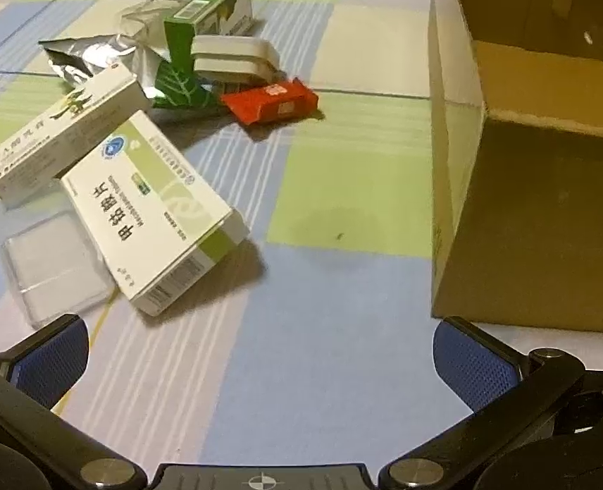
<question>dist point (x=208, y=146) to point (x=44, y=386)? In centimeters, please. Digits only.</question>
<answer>29.7</answer>
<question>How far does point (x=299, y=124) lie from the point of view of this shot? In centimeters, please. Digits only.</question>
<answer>39.0</answer>
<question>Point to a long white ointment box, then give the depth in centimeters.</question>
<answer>(x=66, y=136), 32.0cm</answer>
